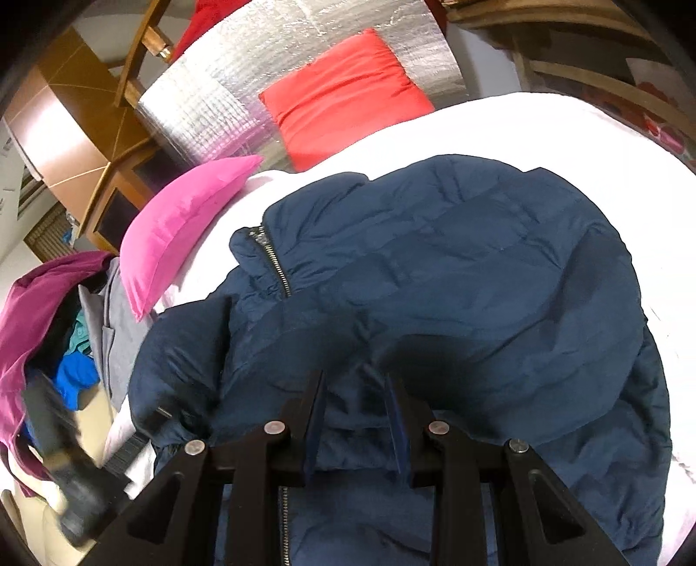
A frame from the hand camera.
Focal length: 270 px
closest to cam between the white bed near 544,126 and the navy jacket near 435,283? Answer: navy jacket
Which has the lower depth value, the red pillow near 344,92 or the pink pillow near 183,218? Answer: pink pillow
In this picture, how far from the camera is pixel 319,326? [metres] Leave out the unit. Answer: 0.180
